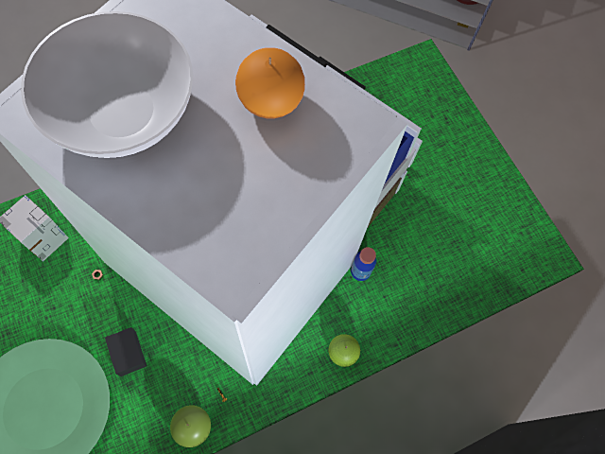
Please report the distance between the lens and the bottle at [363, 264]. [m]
roughly 1.178 m
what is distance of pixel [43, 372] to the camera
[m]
roughly 1.162 m
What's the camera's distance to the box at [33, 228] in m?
roughly 1.146 m
